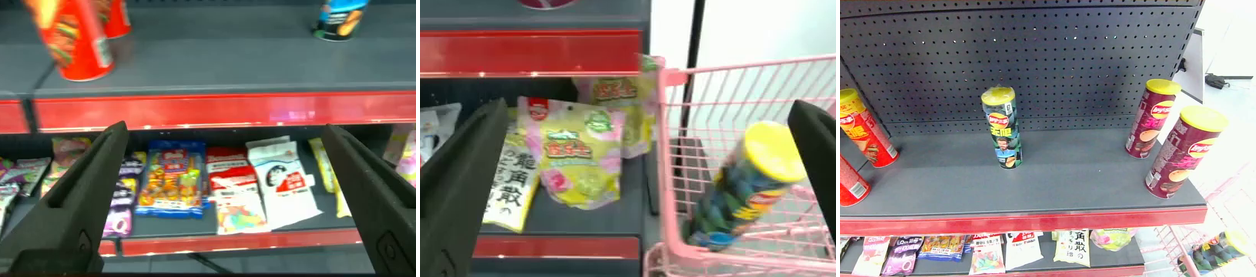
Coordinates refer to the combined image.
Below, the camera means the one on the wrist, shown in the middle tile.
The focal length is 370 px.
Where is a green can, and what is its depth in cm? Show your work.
Location: (745, 189)
Edges: (721, 166), (762, 214)
Span in pixels = √((762 − 721)² + (214 − 166)²) = 63 px
Actual span ≈ 6.6 cm
Depth = focal length × actual span ÷ span in pixels = 370 × 6.6 ÷ 63 = 38.8 cm
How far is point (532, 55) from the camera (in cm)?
32.0
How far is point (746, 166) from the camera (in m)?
0.366
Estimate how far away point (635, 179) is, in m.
0.698
